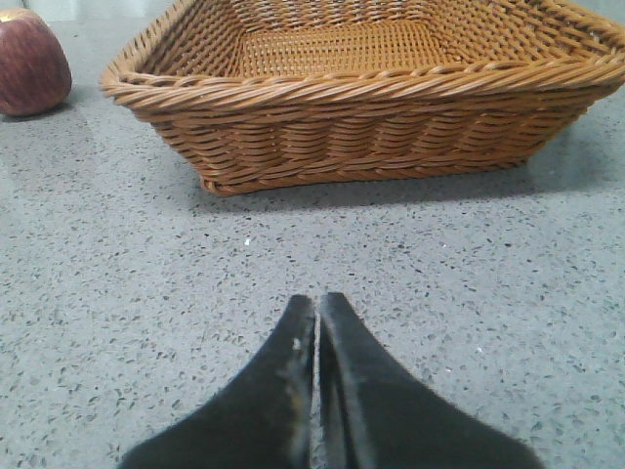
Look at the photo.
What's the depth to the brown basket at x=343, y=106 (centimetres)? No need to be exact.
20
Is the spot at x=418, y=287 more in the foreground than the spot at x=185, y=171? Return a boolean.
true
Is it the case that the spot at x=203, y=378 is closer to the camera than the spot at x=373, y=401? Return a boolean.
false
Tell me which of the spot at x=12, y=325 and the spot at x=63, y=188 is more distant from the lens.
spot at x=63, y=188
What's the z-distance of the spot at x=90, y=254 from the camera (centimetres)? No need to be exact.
22
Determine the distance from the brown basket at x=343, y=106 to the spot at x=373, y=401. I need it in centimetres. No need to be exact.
15
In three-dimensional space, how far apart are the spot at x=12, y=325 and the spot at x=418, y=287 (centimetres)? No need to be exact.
16
